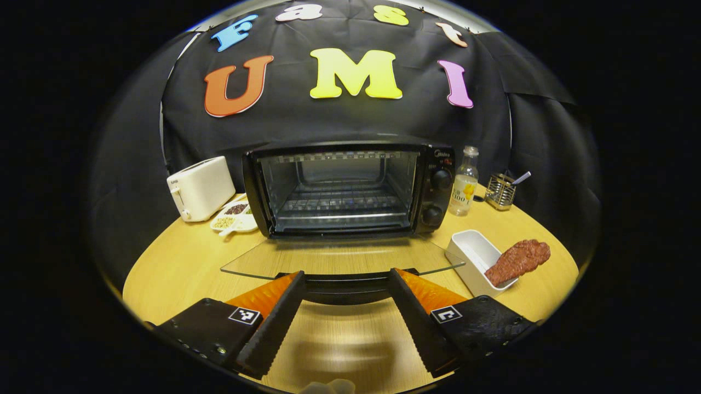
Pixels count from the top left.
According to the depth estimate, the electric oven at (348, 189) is 16.5 in from the camera.
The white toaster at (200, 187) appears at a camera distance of 12.8 in.
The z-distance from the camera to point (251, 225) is 13.1 in.
